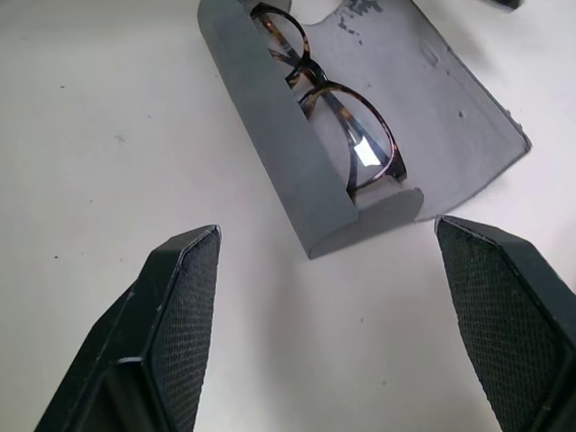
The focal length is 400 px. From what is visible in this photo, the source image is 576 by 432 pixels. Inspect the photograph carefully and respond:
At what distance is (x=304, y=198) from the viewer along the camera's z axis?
17.4 centimetres

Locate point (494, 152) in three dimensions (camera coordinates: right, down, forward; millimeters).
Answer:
(105, -33, 202)

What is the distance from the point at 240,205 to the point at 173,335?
121mm

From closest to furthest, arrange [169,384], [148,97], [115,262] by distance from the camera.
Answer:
[169,384]
[115,262]
[148,97]

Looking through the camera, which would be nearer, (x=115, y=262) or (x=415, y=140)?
(x=115, y=262)

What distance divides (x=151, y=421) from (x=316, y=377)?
0.328ft

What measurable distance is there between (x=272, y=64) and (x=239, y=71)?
0.069 ft

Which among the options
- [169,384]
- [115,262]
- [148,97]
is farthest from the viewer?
[148,97]

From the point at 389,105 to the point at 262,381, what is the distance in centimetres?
17.0

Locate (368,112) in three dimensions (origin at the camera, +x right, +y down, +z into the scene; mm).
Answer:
(43, -55, 212)

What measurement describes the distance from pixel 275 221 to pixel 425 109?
0.114 m

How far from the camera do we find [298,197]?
0.177 metres

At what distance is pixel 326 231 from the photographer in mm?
165

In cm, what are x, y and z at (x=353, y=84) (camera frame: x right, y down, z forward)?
(4.0, -8.1, 24.3)

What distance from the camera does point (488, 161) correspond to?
203 millimetres

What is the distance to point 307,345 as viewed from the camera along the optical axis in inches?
6.18

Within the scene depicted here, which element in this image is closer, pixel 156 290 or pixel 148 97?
pixel 156 290

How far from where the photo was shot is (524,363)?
0.213 ft

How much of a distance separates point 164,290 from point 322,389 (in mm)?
104

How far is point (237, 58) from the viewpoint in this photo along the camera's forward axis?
0.664ft

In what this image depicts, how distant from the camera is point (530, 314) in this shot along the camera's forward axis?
0.064 meters

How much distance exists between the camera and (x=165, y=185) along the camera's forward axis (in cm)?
18.2

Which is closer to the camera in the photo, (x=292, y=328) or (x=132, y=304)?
(x=132, y=304)
